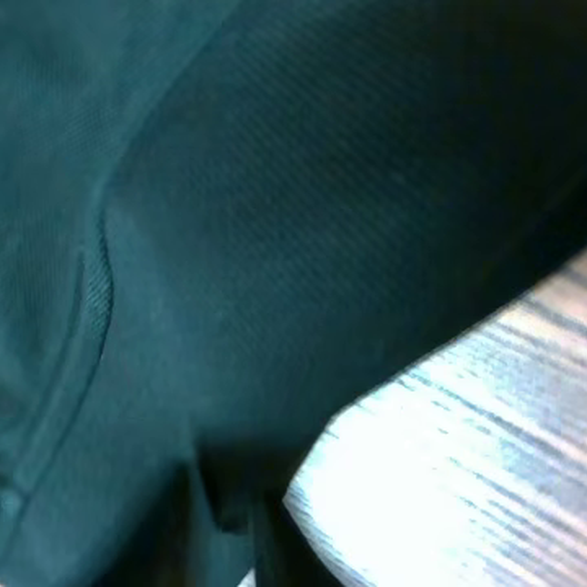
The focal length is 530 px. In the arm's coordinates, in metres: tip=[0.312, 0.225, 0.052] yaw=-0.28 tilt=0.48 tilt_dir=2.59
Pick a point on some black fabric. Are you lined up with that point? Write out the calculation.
Black fabric: pixel (263, 196)
Where the gripper would land: (286, 397)
Offset right in the picture ~ -0.007 m
Offset up in the picture ~ 0.047 m
Picture right, in the arm's axes = (cos(yaw), sin(yaw)) = (cos(-0.28), sin(-0.28)) = (0.961, -0.276)
Picture up, in the arm's axes = (-sin(yaw), cos(yaw)) = (0.276, 0.961)
Move = offset right * picture right + offset up * picture up = -0.007 * (0.961, -0.276) + 0.047 * (0.276, 0.961) = (0.006, 0.047) m
Target = tip + move = (0.312, 0.225) + (0.006, 0.047) = (0.318, 0.272) m
Length of the move = sqrt(0.006**2 + 0.047**2) = 0.047 m
Lined up (within 0.02 m)? 0.047 >= 0.02, so no
